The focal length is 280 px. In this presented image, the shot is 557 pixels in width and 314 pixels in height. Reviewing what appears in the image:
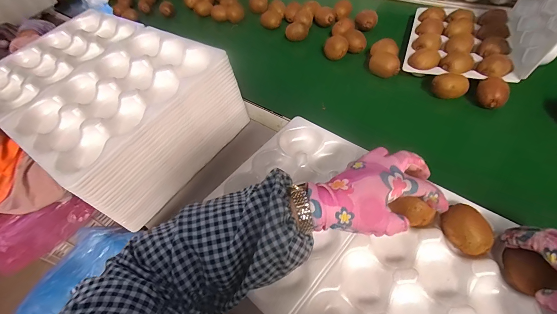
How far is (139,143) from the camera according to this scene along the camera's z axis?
39.2 cm

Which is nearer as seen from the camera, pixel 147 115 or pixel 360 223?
pixel 360 223

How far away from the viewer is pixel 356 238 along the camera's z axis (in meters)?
0.391

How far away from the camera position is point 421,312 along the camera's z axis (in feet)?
1.104

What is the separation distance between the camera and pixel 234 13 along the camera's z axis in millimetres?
954

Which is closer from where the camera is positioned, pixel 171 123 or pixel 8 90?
pixel 171 123

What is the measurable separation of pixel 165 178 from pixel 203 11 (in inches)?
30.99

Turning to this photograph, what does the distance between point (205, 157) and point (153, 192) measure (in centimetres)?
11.1

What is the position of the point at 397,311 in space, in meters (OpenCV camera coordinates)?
(0.145, 0.188, 0.345)

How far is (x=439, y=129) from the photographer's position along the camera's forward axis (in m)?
0.665

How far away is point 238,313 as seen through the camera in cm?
36.7

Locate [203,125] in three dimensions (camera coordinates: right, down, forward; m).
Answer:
(-0.128, -0.053, 0.481)

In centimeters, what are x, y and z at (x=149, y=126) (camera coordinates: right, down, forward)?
(-17.9, -4.3, 39.4)

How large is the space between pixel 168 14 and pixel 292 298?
3.591 ft

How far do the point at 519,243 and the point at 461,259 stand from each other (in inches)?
2.60

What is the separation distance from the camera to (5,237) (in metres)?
0.903

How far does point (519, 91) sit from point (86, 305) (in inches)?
30.33

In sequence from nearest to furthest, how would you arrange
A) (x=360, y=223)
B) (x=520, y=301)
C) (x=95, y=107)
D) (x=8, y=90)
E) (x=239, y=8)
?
1. (x=360, y=223)
2. (x=520, y=301)
3. (x=95, y=107)
4. (x=8, y=90)
5. (x=239, y=8)

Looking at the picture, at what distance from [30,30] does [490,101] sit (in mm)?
1152

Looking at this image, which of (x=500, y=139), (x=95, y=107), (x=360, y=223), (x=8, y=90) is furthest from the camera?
(x=500, y=139)

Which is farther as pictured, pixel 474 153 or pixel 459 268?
pixel 474 153

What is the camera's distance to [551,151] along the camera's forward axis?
534mm

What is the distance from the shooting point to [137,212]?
43.6cm
